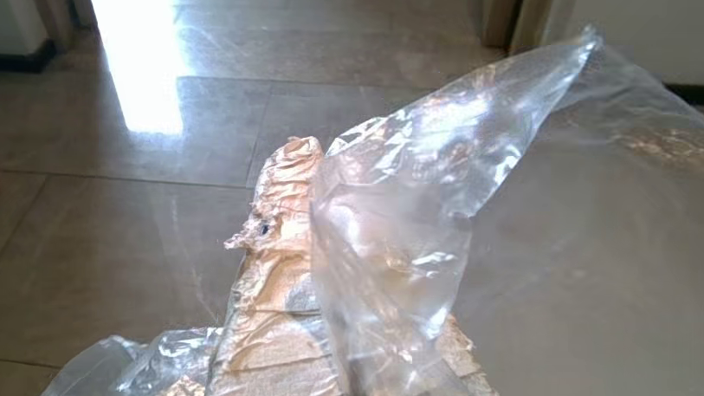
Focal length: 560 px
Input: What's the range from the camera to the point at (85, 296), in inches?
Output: approx. 35 inches
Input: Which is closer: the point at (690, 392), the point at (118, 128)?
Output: the point at (690, 392)
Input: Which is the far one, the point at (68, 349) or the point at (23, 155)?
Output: the point at (23, 155)
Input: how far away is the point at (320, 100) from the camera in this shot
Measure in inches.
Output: approx. 51 inches
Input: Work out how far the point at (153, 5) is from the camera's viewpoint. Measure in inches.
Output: approx. 63 inches
